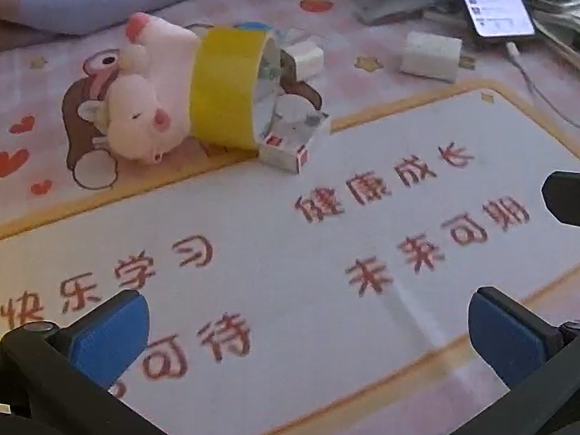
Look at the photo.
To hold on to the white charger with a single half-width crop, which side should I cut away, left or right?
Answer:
left
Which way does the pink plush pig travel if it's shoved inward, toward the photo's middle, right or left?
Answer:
right
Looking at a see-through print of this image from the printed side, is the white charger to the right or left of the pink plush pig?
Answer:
right
